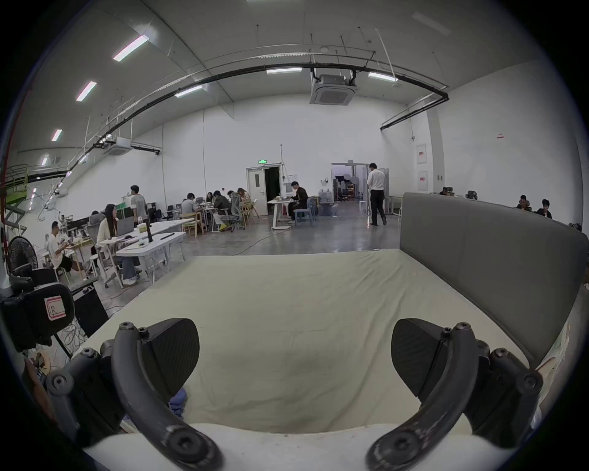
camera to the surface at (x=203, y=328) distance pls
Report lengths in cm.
Roughly 63.3 centimetres from the viewpoint.
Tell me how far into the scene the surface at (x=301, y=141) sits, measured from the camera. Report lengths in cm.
I'd estimate 649.5 centimetres.
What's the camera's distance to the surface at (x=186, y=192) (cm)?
About 698.8 centimetres.
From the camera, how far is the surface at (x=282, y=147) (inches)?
Around 258.6 inches.
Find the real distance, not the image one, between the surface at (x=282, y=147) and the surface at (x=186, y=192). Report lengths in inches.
My estimate is 192.7 inches.
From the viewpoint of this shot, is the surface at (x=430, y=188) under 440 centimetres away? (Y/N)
N
